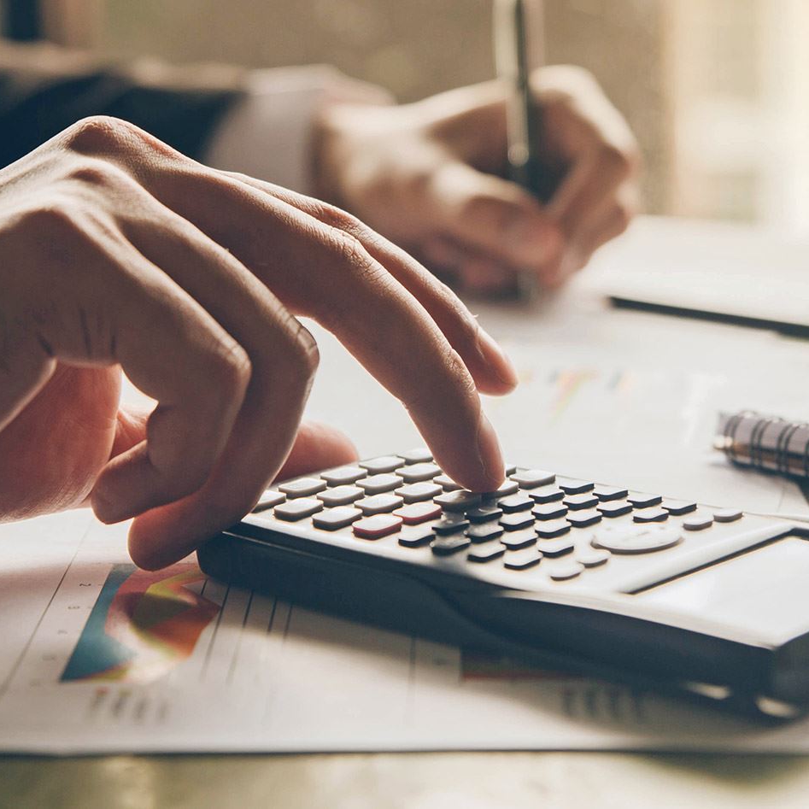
[INFO] the spot at pixel (204,423) observed depth: 0.32 metres.
[INFO] foreground pick, the white shirt cuff vs the spot at pixel (55,466): The spot at pixel (55,466).
[INFO] the white shirt cuff near (274,125) / the calculator keypad near (493,521) distance: 0.39 metres.
[INFO] 3D distance between the spot at pixel (204,423) and the spot at pixel (55,466): 0.05 metres.
